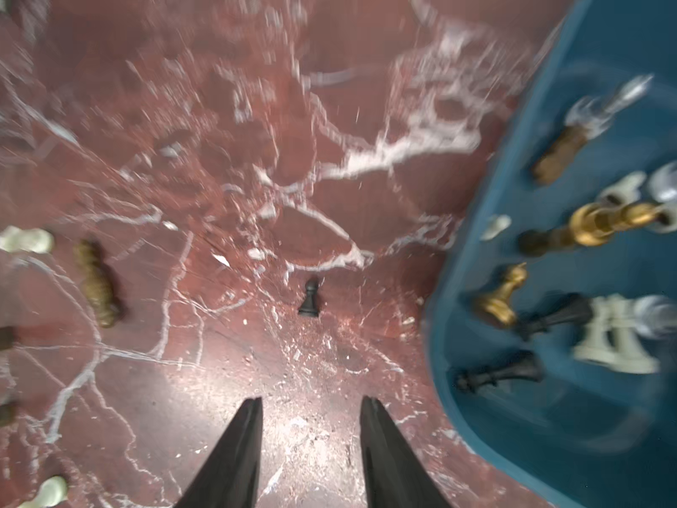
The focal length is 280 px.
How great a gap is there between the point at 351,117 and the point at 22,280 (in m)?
0.297

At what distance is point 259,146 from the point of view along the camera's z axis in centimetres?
21.5

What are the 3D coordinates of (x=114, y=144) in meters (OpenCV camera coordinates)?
(-0.187, -0.085, 0.218)

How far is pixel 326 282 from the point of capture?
0.208 m

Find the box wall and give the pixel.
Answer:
(451, 333)

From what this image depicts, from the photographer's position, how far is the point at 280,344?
8.08 inches

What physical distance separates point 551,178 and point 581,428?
146 millimetres

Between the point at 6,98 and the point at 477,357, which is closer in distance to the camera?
the point at 477,357

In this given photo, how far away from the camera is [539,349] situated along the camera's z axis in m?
0.199

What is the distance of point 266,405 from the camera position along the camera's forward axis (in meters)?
0.202

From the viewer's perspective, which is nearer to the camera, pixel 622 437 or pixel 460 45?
pixel 622 437

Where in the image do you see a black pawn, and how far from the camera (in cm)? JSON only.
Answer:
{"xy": [309, 299], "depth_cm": 20.0}

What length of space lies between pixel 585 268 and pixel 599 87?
113 mm

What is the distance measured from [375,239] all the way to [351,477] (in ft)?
0.503

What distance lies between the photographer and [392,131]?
8.45 inches

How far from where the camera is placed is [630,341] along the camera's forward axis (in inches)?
7.48

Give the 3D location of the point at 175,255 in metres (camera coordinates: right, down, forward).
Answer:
(-0.128, 0.001, 0.211)

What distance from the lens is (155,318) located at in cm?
20.8
